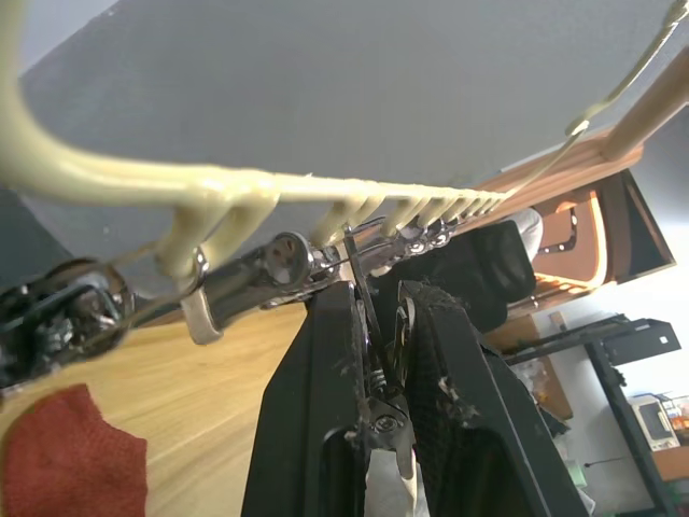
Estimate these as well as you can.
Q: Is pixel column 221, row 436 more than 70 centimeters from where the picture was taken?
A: No.
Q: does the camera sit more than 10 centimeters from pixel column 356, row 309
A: No.
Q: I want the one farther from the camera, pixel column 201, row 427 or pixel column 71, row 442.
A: Pixel column 201, row 427 is the farther one.
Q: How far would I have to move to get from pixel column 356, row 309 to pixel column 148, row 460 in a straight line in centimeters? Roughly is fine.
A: Roughly 29 centimeters.
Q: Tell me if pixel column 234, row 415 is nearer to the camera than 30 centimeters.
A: No.
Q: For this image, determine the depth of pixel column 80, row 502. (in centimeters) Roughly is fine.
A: Close to 24 centimeters.
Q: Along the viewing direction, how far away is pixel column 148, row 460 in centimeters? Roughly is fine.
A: It's about 29 centimeters away.
